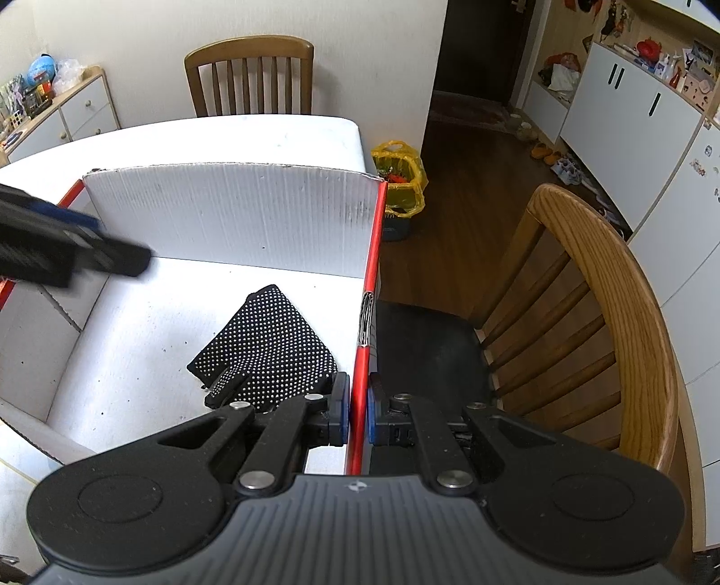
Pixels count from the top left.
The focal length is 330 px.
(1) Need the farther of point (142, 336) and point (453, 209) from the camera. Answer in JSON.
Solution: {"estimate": "point (453, 209)"}
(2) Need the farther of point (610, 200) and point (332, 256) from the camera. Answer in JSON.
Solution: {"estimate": "point (610, 200)"}
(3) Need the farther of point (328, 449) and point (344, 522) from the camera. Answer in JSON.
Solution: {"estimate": "point (328, 449)"}
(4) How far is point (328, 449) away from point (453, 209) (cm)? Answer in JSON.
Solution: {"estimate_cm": 140.5}
